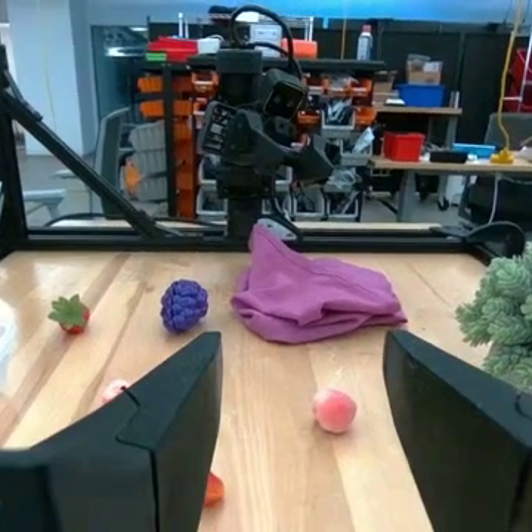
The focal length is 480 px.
What's the approach-axis offset to the magenta cloth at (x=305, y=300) from the fingertips, in cm?
Approximately 38.6cm
